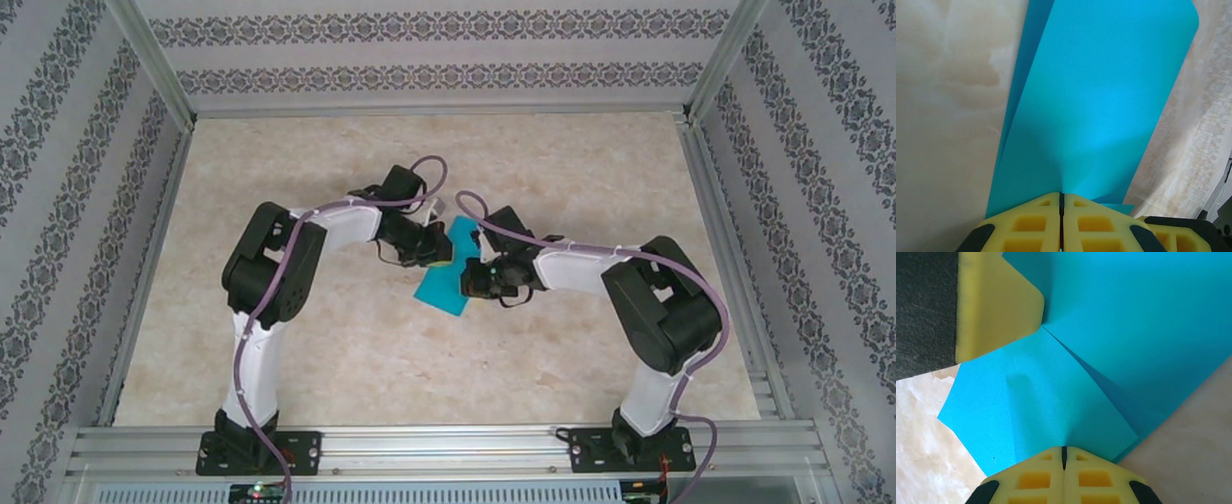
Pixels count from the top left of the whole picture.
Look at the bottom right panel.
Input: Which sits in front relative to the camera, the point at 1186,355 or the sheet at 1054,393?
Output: Going with the point at 1186,355.
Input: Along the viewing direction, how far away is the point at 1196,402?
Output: It's 6.7 centimeters away.
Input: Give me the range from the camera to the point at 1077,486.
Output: The camera is 6.1 centimeters from the point at 1077,486.
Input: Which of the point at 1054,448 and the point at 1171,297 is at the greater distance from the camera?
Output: It's the point at 1054,448.
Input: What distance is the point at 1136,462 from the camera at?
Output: Close to 8.0 centimeters.
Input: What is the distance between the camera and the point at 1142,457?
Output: Looks like 7.9 centimeters.
